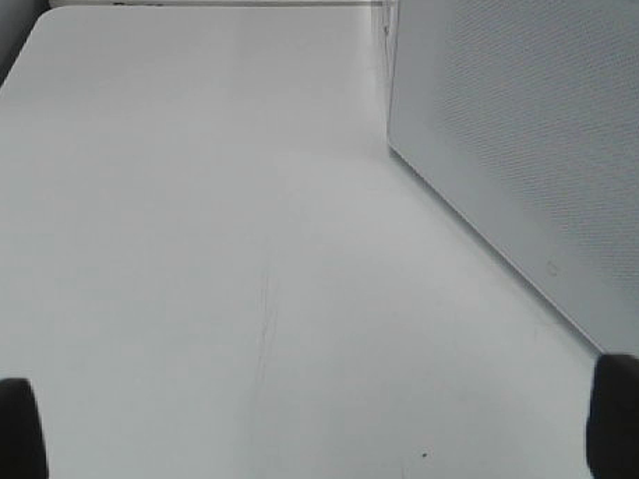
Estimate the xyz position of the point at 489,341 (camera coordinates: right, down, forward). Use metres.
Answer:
(0.109, 0.065, 0.441)

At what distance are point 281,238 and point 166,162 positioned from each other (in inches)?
5.02

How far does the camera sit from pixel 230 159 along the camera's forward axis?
56.1 centimetres

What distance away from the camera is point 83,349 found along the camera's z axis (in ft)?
1.446

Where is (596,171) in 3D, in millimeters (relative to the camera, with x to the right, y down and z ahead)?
(144, -36, 361)

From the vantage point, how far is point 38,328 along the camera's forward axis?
0.452 m

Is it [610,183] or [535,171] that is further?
[535,171]

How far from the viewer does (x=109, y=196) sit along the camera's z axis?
53.5 cm

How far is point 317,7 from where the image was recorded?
2.350 feet

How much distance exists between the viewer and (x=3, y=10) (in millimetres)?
689

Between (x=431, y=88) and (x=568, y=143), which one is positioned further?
(x=431, y=88)

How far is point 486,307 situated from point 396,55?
0.186m

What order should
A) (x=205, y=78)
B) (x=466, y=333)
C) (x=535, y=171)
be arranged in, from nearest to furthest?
1. (x=535, y=171)
2. (x=466, y=333)
3. (x=205, y=78)

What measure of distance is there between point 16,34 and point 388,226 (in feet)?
1.525

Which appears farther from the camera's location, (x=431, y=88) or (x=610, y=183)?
(x=431, y=88)

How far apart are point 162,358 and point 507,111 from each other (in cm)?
26.0

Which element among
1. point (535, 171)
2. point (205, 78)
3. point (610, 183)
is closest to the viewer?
point (610, 183)

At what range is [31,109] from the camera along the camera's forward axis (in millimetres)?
609

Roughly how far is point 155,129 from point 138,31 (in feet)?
0.517

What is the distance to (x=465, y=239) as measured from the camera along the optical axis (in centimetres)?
49.9

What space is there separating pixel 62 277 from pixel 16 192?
10.3cm

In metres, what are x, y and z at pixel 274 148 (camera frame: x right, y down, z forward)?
(-0.037, -0.075, 0.570)

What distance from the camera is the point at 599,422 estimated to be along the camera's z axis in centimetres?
11.9
